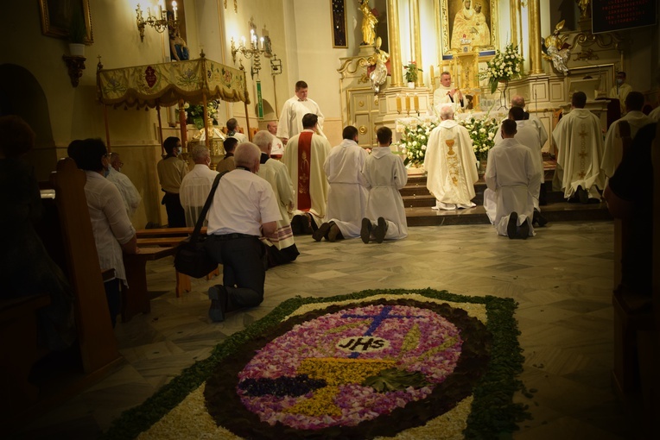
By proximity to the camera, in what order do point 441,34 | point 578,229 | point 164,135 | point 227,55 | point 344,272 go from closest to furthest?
point 344,272 < point 578,229 < point 164,135 < point 227,55 < point 441,34

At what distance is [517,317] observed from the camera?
14.4 feet

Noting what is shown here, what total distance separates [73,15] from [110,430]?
23.7ft

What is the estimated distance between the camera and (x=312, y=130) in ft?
31.0

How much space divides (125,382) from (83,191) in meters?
1.25

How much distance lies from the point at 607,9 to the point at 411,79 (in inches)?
200

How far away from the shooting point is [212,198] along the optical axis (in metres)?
5.02

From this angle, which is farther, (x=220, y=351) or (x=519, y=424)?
(x=220, y=351)

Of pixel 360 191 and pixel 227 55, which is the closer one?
pixel 360 191

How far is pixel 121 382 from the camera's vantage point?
3.70m

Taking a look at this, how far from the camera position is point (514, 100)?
31.3 ft

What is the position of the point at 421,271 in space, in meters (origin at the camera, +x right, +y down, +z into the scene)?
(0.94, 0.53, 6.14)

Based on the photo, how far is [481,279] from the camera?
559 centimetres

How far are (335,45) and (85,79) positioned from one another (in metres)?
10.5

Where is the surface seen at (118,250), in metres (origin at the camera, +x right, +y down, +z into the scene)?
(-1.61, 0.23, 4.53)

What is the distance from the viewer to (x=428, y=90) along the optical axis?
660 inches

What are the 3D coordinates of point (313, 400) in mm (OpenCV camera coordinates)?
(-89, 961, 3154)

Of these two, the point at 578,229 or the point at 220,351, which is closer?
the point at 220,351

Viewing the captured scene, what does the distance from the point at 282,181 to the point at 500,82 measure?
35.5 ft

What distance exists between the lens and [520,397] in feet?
10.0

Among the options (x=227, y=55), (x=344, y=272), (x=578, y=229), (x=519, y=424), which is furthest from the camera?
(x=227, y=55)

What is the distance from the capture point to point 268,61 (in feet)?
54.0

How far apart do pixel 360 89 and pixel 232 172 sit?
13.5 metres
